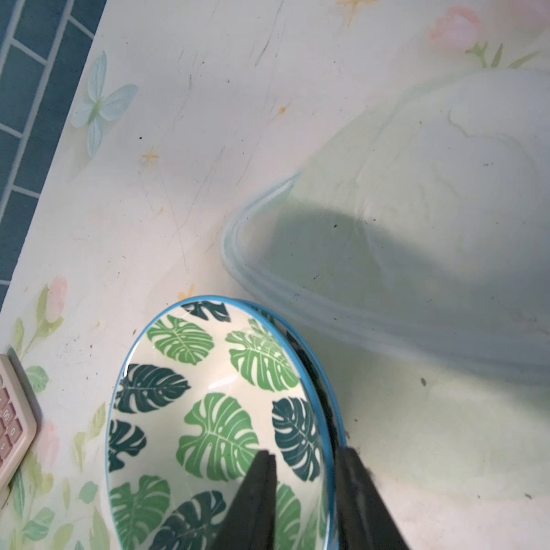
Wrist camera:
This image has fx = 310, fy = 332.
- From the wrist camera, does the leaf-print bowl @ (217,396) show up left or right of the gripper?
- left
- I need the approach-axis distance from the fingertips to the leaf-print bowl @ (217,396). (in cm)
- 6.7cm
